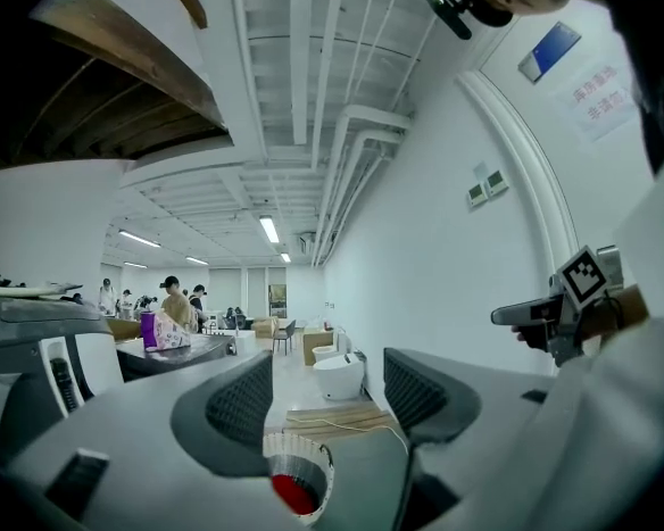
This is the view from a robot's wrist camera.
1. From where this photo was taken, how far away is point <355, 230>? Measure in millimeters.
2528
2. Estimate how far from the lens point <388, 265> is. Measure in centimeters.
152.7
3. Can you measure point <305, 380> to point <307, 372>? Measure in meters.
0.320
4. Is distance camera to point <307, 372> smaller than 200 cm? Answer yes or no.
no
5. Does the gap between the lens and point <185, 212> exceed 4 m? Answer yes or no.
no
